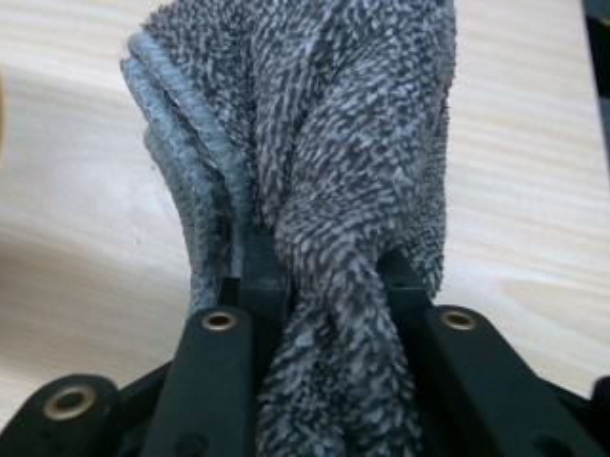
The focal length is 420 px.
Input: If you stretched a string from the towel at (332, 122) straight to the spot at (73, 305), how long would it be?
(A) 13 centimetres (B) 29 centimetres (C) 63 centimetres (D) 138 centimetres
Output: (A) 13 centimetres
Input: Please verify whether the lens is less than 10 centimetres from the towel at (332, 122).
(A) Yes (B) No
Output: (A) Yes
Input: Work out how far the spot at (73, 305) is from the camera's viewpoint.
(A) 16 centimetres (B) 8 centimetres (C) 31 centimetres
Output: (A) 16 centimetres
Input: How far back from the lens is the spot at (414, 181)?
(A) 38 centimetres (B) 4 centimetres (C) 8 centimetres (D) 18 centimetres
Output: (C) 8 centimetres
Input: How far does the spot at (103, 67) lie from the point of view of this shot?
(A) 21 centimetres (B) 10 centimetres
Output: (A) 21 centimetres
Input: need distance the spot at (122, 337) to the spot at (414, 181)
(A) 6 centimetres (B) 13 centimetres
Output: (B) 13 centimetres
